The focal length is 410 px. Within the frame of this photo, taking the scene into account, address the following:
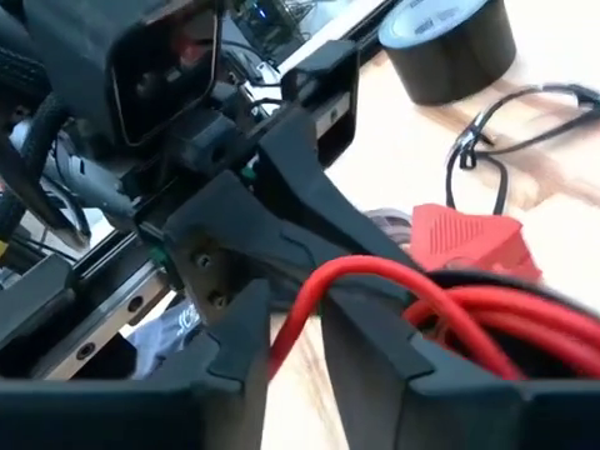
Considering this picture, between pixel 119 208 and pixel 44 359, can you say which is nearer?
pixel 44 359

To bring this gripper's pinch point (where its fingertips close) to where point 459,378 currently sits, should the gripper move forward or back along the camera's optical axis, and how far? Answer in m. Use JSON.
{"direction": "back", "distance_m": 0.050}

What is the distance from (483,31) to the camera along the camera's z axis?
0.356 metres

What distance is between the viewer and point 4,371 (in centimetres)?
9.7

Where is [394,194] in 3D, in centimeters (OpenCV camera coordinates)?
(8.4, -2.8, 37.4)

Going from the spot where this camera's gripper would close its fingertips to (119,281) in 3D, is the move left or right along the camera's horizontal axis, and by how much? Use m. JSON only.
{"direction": "left", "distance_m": 0.059}

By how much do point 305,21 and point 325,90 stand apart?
308.3cm

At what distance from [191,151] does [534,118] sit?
1.021 ft

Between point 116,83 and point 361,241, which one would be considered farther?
point 361,241

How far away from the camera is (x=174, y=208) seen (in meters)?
0.128

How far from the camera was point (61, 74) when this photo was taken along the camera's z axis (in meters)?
0.113

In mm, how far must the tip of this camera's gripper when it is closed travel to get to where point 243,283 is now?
38

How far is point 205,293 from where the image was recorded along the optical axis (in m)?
0.132

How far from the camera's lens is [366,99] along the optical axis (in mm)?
485

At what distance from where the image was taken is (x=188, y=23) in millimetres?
117

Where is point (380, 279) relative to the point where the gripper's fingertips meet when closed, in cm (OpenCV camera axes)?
(2.3, -0.2, 0.8)

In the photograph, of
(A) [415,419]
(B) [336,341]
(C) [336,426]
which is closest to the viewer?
(A) [415,419]

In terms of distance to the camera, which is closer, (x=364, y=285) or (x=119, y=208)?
(x=364, y=285)

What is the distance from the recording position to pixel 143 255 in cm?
13.3

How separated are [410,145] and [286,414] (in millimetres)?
265

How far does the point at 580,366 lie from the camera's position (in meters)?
0.092

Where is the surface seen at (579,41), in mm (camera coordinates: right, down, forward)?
(234, -155, 361)

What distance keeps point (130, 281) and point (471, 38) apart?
35.2 cm

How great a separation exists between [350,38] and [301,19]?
270.6cm

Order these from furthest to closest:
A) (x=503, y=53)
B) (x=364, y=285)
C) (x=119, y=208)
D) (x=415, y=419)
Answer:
(x=503, y=53) > (x=119, y=208) > (x=364, y=285) > (x=415, y=419)

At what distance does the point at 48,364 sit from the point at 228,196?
7.1 cm

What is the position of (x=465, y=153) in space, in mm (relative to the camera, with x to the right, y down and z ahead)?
(129, -57, 330)
